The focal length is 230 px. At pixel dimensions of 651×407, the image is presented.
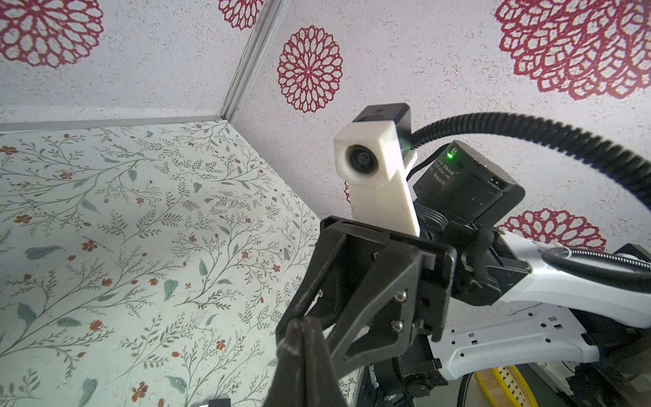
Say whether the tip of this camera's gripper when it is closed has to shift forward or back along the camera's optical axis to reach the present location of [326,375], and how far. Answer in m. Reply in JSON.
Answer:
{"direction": "back", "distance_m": 0.031}

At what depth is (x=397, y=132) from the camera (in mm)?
125

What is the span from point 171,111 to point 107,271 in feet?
1.521

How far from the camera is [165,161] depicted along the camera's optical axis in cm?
51.5

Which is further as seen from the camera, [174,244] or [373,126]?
[174,244]

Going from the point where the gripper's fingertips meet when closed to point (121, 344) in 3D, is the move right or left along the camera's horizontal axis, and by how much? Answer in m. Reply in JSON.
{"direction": "left", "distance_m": 0.235}

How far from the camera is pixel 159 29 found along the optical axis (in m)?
0.481

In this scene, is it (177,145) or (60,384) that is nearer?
(60,384)

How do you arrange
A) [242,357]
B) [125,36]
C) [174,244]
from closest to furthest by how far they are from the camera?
[242,357] → [174,244] → [125,36]

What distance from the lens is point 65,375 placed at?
249 mm

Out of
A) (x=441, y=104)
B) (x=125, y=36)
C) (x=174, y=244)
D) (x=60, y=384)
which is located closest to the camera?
(x=60, y=384)

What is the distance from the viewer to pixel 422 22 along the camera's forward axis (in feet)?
1.650

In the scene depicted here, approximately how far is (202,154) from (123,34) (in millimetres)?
257

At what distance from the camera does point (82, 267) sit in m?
0.314

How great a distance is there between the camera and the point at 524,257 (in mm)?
237

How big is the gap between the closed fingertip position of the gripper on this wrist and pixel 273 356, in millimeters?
355

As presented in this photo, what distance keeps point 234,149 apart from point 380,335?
646mm

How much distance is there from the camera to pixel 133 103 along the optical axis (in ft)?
1.801

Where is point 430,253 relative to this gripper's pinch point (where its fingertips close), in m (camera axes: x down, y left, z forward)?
(-0.019, -0.082, 0.054)

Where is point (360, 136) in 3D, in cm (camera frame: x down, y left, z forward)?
(-3.5, -3.1, 12.9)

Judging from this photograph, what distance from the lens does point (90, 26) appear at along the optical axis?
0.397 metres

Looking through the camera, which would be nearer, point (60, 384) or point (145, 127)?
point (60, 384)

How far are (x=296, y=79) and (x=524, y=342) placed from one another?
2.381 feet

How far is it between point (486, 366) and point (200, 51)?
33.36 inches

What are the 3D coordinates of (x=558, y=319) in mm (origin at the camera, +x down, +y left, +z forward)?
(155, -355, 319)

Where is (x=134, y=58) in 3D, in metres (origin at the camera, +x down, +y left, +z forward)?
(-0.286, 0.365, 0.484)

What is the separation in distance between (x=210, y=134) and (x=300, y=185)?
31.2 centimetres
